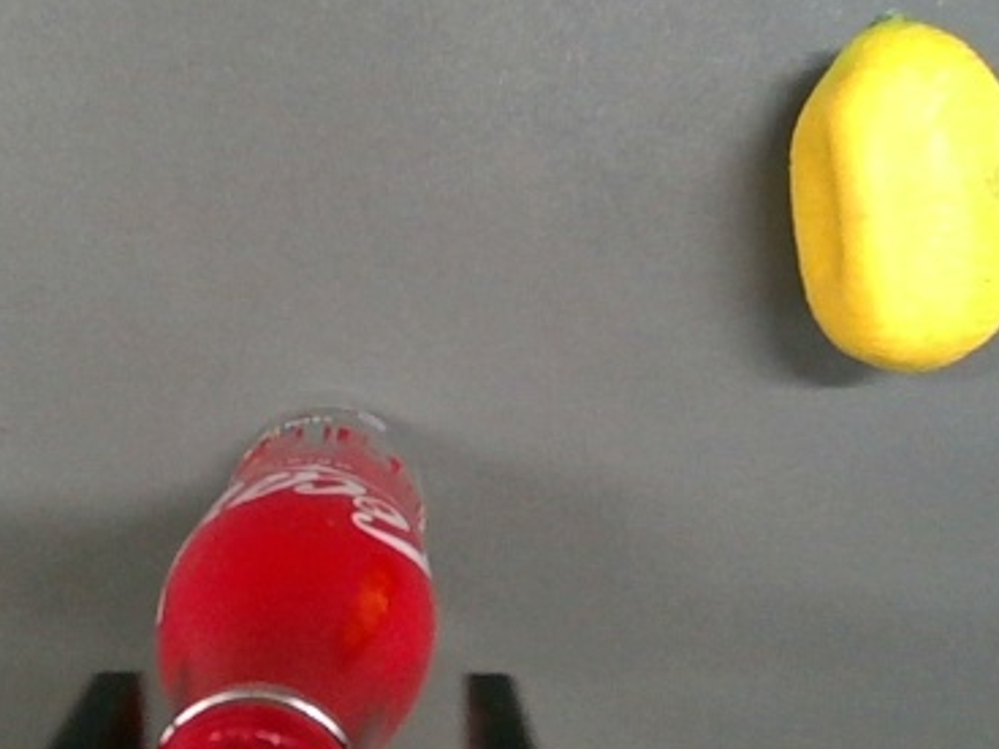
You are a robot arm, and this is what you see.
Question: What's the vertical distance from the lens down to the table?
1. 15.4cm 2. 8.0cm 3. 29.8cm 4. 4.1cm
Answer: 3

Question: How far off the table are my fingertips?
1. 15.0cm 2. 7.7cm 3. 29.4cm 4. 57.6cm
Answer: 1

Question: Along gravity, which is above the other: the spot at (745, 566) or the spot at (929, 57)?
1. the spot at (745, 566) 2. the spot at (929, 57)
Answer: 2

